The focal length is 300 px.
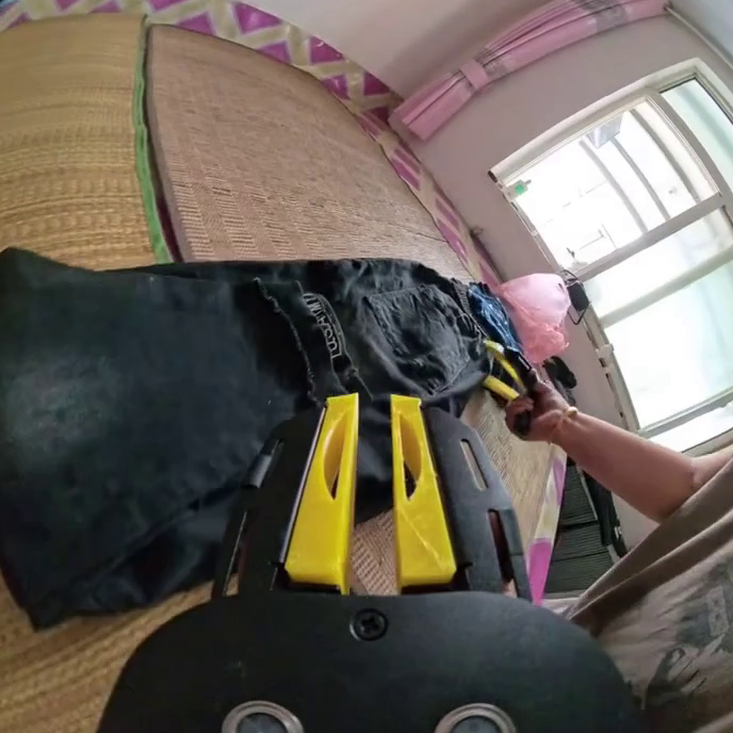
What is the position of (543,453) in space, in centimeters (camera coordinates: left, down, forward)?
(-51.0, 24.1, 74.8)

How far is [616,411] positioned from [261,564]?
169.7 centimetres

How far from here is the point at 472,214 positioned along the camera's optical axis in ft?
4.467

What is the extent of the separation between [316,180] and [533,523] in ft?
2.745

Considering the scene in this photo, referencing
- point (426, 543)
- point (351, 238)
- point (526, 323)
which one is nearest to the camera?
point (426, 543)

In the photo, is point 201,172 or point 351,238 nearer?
point 201,172

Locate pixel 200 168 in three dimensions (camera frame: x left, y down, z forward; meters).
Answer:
(0.222, -0.270, 0.323)

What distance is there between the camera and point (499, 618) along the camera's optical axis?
4.0 centimetres

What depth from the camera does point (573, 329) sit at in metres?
1.223

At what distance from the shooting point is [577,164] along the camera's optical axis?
1.105m

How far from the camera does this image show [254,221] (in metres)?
0.351

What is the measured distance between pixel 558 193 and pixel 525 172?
198 millimetres

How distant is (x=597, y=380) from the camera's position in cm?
120.8

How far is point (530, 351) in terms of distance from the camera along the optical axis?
2.947ft

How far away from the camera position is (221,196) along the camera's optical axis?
1.079 feet

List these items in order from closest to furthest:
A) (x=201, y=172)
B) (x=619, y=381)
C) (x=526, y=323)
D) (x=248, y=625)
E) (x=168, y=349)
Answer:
1. (x=248, y=625)
2. (x=168, y=349)
3. (x=201, y=172)
4. (x=526, y=323)
5. (x=619, y=381)

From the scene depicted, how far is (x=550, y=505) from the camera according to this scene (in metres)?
0.651

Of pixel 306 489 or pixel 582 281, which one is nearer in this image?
pixel 306 489

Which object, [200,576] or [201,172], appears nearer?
[200,576]

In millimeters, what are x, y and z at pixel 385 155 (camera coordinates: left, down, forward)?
(-63, -798, 983)

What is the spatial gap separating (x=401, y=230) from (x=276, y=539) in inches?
28.92

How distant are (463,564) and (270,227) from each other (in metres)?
0.414

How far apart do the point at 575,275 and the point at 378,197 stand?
110.1 cm
